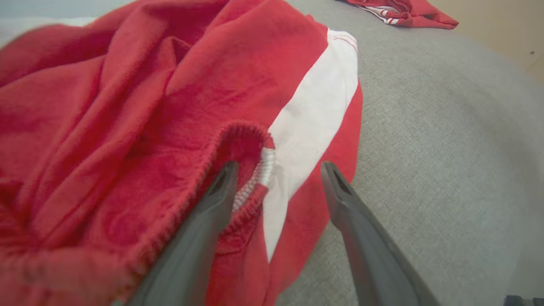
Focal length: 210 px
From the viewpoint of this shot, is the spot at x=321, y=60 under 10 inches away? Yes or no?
yes

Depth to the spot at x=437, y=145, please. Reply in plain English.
In camera coordinates, the spot at x=437, y=145 has a depth of 7.4 inches.

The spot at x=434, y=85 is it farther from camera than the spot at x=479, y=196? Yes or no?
yes

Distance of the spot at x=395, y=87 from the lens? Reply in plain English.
The depth of the spot at x=395, y=87 is 9.0 inches.

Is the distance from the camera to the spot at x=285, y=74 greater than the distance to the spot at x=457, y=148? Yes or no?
no

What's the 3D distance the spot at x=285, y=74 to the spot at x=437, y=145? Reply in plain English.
The straight-line distance between the spot at x=285, y=74 and the spot at x=437, y=145 is 6.3 inches.

